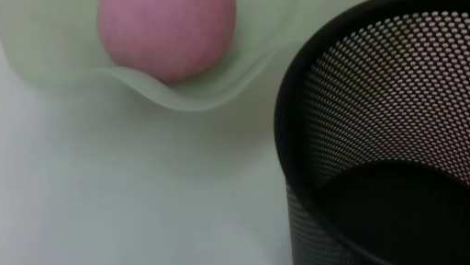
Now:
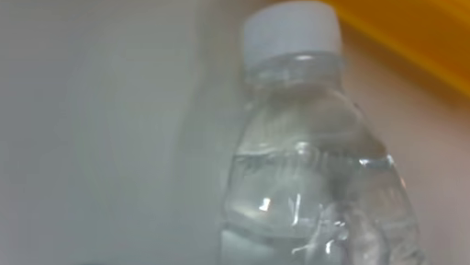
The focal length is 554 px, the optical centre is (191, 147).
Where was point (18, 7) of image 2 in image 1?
out of view
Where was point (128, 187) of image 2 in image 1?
out of view
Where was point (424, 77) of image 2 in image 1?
out of view
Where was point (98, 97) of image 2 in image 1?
out of view
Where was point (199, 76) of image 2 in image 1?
out of view
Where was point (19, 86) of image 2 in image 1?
out of view
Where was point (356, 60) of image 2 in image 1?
out of view
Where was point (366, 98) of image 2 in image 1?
out of view
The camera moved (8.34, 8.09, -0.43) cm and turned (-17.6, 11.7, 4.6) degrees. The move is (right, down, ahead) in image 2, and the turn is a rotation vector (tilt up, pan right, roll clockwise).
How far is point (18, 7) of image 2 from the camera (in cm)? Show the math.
Match in image 1: out of view, so can't triangulate
Estimated depth: about 22.3 cm
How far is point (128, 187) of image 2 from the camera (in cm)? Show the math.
Match in image 1: out of view, so can't triangulate
Estimated depth: about 20.8 cm
